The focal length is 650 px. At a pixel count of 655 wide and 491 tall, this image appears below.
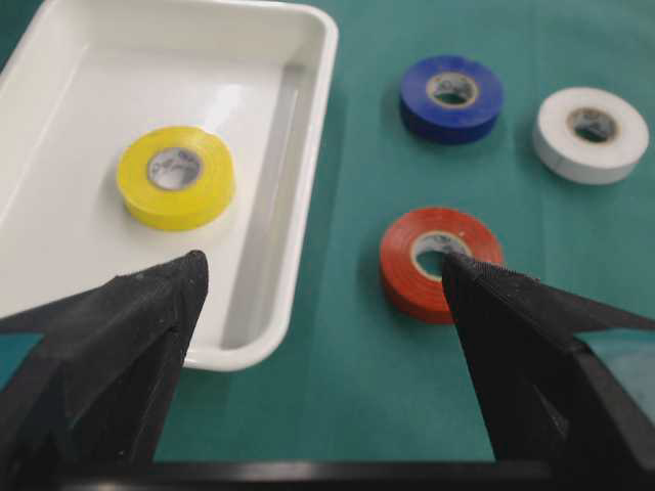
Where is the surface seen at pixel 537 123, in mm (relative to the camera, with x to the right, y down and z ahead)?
(155, -83, 458)

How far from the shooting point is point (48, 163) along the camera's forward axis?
1.477 ft

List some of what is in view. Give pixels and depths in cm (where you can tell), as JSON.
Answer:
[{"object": "white roll", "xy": [591, 133], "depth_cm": 47.0}, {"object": "orange-red roll", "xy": [440, 261]}, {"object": "blue roll", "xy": [450, 97], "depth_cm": 48.7}]

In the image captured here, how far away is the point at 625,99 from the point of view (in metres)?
0.495

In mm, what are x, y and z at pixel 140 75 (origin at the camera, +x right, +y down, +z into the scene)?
(-136, -128, 501)

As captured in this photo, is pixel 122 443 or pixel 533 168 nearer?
pixel 122 443

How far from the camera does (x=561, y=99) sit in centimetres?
46.8

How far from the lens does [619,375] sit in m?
0.091

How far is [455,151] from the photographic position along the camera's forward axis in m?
0.463

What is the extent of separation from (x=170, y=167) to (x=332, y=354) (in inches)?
6.67

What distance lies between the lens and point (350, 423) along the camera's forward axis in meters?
0.355

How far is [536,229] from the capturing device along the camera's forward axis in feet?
1.402

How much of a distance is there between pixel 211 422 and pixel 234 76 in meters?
0.270

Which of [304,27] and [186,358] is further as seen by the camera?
[304,27]

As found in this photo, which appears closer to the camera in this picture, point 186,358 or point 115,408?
point 115,408

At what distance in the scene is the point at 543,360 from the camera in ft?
0.352

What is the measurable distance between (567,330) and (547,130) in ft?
1.240

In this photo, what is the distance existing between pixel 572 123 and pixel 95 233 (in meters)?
0.336
